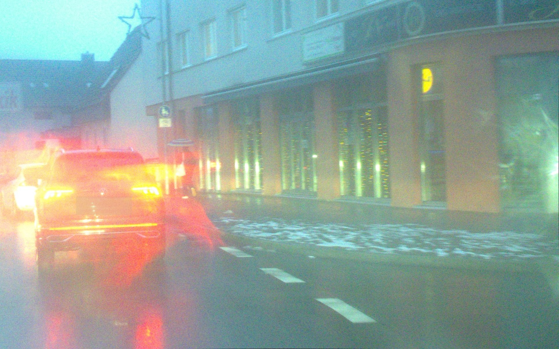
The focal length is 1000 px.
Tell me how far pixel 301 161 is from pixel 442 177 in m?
7.10

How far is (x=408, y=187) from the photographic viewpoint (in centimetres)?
2070

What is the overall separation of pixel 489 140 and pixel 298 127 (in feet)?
29.6

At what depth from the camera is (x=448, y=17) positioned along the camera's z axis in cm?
1908

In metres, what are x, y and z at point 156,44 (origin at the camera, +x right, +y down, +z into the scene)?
(-4.97, -5.16, 40.82)

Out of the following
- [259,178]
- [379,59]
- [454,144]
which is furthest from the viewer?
[259,178]

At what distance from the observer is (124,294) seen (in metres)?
13.2

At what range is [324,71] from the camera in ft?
80.4

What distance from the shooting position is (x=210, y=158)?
35241 millimetres

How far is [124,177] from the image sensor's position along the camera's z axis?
13.3 m

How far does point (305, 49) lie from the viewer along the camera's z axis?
25.7 meters

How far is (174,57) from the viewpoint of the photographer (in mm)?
38633

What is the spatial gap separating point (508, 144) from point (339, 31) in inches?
242

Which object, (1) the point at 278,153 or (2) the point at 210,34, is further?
(2) the point at 210,34

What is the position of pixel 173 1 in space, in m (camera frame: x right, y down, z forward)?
(-3.96, -6.46, 38.14)

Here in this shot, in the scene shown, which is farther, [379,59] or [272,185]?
[272,185]

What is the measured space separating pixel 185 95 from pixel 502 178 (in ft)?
66.2

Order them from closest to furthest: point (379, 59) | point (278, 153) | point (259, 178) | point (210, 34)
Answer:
point (379, 59) < point (278, 153) < point (259, 178) < point (210, 34)

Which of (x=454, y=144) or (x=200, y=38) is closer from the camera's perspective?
(x=454, y=144)

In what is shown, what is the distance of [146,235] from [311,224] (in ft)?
15.7

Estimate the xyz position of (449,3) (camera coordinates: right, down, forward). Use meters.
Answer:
(3.28, -3.17, 19.06)

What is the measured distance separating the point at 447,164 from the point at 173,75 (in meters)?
20.4

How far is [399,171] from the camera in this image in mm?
21049
